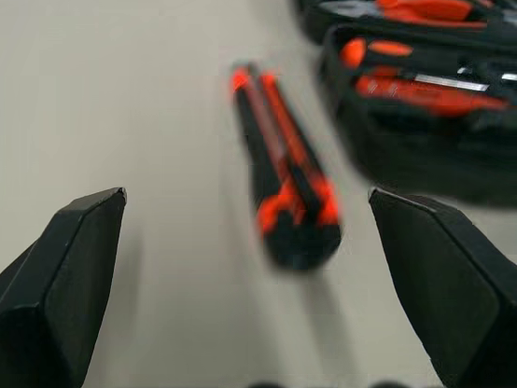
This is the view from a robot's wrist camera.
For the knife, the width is 0.03 metres.
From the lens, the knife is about 0.17 metres away.
